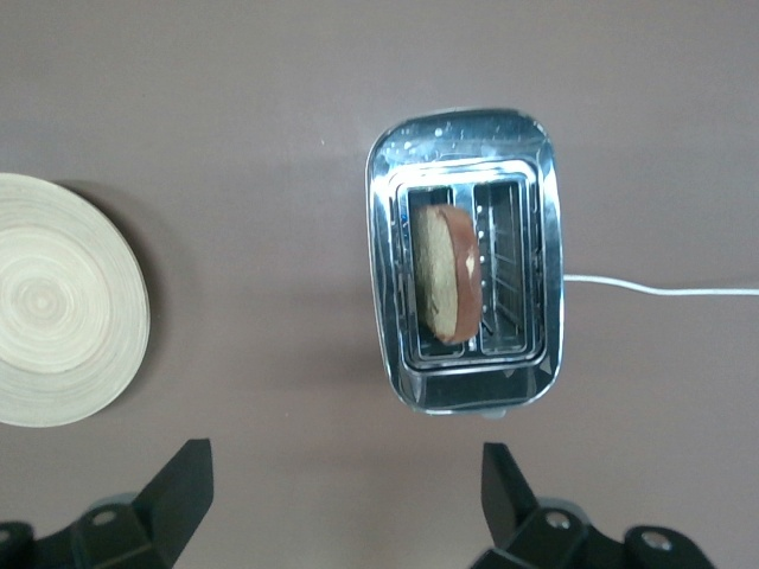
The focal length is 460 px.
From this vantage point, how far off is the plate @ column 59, row 313? Tell me briefly.
The depth of the plate @ column 59, row 313 is 56.5 centimeters.
Quick one: depth of the bread @ column 445, row 273? Tell me briefly.
The depth at the bread @ column 445, row 273 is 33.6 centimeters.
Length of the toaster @ column 465, row 142? Answer in a sentence.
The actual length of the toaster @ column 465, row 142 is close to 24.6 centimeters.
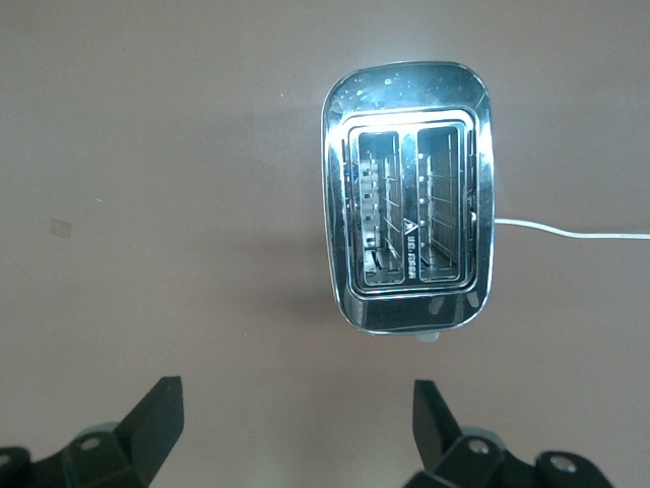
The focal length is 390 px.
From this vantage point, how far off is the toaster @ column 408, row 193? Tell me briefly.
The depth of the toaster @ column 408, row 193 is 36.2 centimeters.
